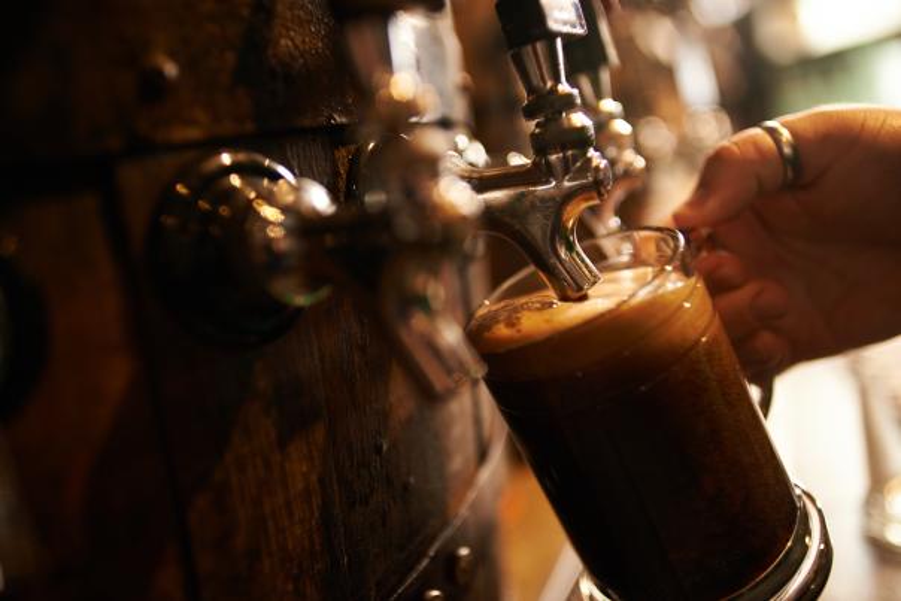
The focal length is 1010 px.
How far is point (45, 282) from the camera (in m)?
0.28
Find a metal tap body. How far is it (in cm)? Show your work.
Position in the image: (546, 176)
Opposite edges: (543, 39), (558, 296)
Size in pixels = sqrt((558 - 543)^2 + (296 - 39)^2) = 257 px
True size ≈ 8.9 cm
Distance = focal length * true size / size in pixels = 1010 * 8.9 / 257 = 35.0 cm
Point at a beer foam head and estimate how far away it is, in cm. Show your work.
Position in the image: (592, 324)
Opposite edges: (476, 348), (709, 303)
Size in pixels = sqrt((709 - 476)^2 + (348 - 303)^2) = 237 px
True size ≈ 8.2 cm
Distance = focal length * true size / size in pixels = 1010 * 8.2 / 237 = 34.9 cm
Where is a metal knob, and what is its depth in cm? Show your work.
Position in the image: (237, 246)
Opposite edges: (224, 339), (251, 152)
Size in pixels = sqrt((251 - 224)^2 + (339 - 152)^2) = 189 px
True size ≈ 5.5 cm
Distance = focal length * true size / size in pixels = 1010 * 5.5 / 189 = 29.4 cm
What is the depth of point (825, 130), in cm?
50.4
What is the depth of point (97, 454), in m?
0.28
